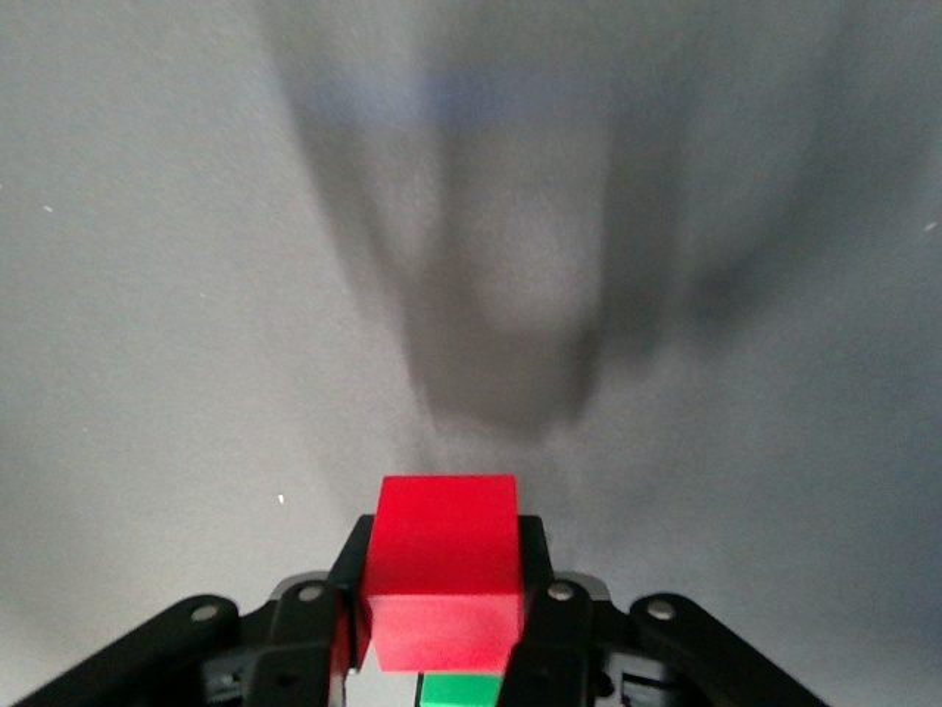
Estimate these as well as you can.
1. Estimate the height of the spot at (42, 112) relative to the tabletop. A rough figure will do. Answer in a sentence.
It's 0in up.
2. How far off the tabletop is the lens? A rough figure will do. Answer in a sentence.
It's 5in up.
